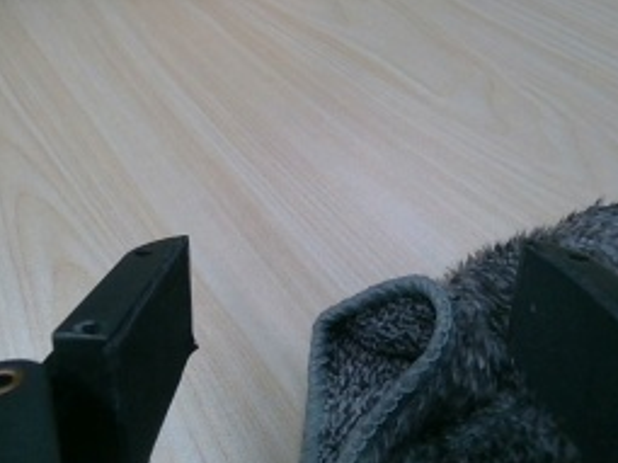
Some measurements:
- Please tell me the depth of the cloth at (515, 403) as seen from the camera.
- I'd say 4.8 inches.
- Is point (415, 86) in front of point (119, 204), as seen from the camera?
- no
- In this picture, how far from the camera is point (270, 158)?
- Close to 8.0 inches.
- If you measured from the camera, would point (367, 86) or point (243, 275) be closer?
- Point (243, 275) is nearer the lens.
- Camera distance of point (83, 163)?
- Roughly 8.2 inches.
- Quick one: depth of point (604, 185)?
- Point (604, 185) sits about 7.2 inches away.
